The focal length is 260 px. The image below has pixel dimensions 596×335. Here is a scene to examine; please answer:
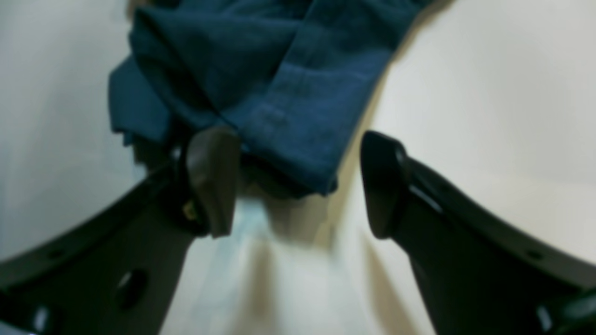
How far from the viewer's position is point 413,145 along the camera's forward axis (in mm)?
173

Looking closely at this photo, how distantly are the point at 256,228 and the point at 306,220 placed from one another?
1.30 inches

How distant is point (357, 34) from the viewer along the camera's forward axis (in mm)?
171

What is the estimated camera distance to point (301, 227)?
0.167 metres

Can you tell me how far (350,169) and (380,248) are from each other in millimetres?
54

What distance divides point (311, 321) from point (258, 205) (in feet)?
0.254

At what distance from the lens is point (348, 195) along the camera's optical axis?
171mm

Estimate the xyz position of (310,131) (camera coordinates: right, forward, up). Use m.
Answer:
(0.006, 0.139, 0.020)

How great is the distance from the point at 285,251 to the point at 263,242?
15mm

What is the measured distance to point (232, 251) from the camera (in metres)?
0.164

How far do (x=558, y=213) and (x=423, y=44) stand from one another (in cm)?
14.4

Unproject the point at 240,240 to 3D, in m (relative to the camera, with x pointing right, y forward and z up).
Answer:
(-0.038, 0.165, -0.047)

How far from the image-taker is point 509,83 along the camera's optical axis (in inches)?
7.08

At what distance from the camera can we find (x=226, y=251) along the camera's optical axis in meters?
0.164

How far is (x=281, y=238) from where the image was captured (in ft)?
0.542

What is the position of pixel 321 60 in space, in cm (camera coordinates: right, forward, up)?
(1.4, 16.1, 6.8)

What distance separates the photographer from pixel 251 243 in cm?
16.5

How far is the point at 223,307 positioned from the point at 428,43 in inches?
9.12
